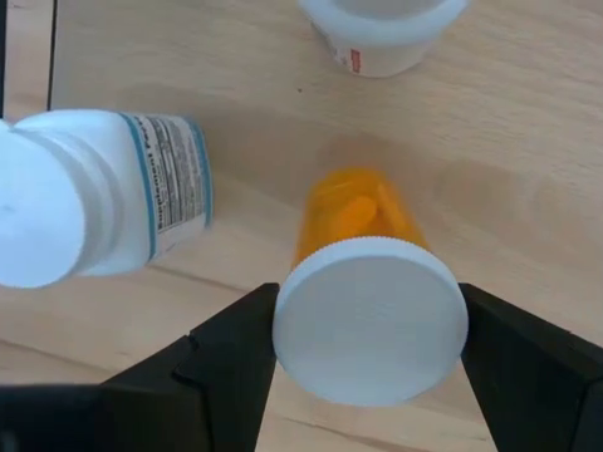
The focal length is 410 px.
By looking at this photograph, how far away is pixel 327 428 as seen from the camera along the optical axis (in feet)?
1.224

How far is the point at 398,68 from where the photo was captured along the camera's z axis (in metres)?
0.148

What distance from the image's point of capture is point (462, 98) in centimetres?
15.7

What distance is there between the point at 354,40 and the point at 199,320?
0.313 metres

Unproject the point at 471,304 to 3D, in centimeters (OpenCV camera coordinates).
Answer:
(3.9, 1.8, 9.0)

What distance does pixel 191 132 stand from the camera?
16.3cm

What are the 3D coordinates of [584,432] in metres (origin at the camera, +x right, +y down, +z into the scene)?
(0.041, 0.030, 0.055)

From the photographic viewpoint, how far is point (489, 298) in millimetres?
90

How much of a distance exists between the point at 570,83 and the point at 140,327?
1.212ft

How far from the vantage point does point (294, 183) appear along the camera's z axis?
0.176 metres

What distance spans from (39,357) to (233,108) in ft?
1.191

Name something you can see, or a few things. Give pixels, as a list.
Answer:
- orange bottle [359, 226]

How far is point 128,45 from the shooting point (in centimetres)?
17.3

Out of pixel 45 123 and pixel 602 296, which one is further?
pixel 602 296

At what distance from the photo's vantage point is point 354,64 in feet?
0.469

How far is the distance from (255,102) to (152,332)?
0.916ft

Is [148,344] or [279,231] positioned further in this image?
[148,344]

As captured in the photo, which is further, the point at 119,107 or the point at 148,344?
the point at 148,344
